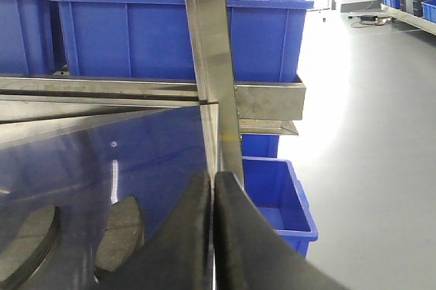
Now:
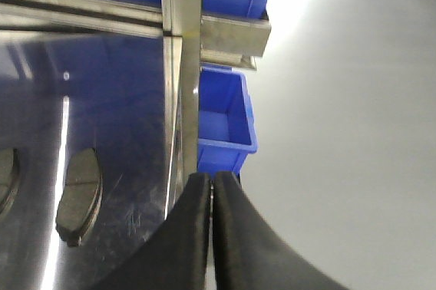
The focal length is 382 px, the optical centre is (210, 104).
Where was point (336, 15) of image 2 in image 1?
[377, 105]
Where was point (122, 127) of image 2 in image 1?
[163, 179]
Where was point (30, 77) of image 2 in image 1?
[76, 149]
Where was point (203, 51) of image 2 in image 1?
[240, 119]
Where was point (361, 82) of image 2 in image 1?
[421, 166]
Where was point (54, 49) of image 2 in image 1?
[99, 126]
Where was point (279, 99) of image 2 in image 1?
[334, 192]
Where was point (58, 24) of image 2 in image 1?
[102, 107]
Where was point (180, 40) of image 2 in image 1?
[215, 105]
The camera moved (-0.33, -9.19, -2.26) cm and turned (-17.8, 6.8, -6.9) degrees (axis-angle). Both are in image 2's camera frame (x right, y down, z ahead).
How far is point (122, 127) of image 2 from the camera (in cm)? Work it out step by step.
Same point in image 1: (163, 179)
Lens distortion: small
Without the rotation = (163, 179) rotated by (17.8, -6.8, 6.9) degrees = (115, 51)
Parallax in y = 51 − 127 = -76 px
Pixels from centre = 51 − 104 = -53 px
Depth = (focal length × move down − pixels from centre × move ahead) ÷ parallax = (382 × (-9.19) − (-53) × (-2.26)) ÷ (-76) = (-3510.58 − 119.78) ÷ (-76) = -3630.36 ÷ (-76) = 47.8 cm
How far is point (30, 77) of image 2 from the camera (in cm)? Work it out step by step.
Same point in image 1: (76, 149)
Lens distortion: small
Without the rotation = (76, 149) rotated by (17.8, -6.8, 6.9) degrees = (22, 8)
Parallax in y = 8 − 77 = -69 px
Pixels from centre = 8 − 104 = -96 px
Depth = (focal length × move down − pixels from centre × move ahead) ÷ parallax = (382 × (-9.19) − (-96) × (-2.26)) ÷ (-69) = (-3510.58 − 216.96) ÷ (-69) = -3727.54 ÷ (-69) = 54.0 cm
